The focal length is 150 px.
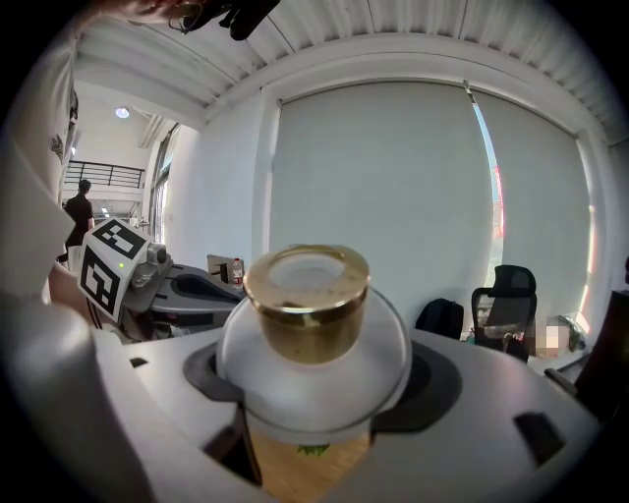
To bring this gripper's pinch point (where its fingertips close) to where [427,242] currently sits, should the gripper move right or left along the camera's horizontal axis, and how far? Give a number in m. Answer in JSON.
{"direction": "right", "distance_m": 0.779}

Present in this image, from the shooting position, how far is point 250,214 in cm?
115.9

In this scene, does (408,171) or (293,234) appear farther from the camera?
(293,234)

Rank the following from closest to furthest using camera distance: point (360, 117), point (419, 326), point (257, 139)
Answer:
point (419, 326), point (360, 117), point (257, 139)

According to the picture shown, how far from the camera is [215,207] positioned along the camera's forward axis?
133.7 cm

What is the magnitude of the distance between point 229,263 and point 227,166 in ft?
3.216

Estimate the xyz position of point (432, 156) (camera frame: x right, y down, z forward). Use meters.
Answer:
(0.851, -0.681, 0.804)

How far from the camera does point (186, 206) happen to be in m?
1.624

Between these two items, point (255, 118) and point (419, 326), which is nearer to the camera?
point (419, 326)

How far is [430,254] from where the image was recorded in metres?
0.883

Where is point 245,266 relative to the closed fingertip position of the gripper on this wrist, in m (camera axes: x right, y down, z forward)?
(-0.604, 0.089, 1.107)

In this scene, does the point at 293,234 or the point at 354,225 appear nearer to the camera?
the point at 354,225

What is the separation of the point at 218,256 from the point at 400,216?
1.641 m

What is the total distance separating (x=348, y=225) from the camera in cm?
108.0

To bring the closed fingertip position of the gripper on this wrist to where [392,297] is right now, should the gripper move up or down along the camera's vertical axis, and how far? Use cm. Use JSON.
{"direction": "down", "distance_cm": 29.2}

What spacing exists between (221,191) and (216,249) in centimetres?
59.3

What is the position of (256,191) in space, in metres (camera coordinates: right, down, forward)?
(-0.507, -0.505, 1.164)

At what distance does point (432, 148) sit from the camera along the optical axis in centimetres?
79.3

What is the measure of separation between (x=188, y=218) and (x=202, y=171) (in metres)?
0.652

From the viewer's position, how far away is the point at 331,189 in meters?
1.103

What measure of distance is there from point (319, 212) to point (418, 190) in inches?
29.45

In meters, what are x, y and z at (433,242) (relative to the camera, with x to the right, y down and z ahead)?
(0.818, -0.057, 0.869)

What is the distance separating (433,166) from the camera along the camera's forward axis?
81.3cm

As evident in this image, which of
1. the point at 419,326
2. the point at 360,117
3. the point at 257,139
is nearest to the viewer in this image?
the point at 419,326

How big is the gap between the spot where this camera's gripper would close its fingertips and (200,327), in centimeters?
12.5

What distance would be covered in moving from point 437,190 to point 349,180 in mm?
649

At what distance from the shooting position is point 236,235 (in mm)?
1235
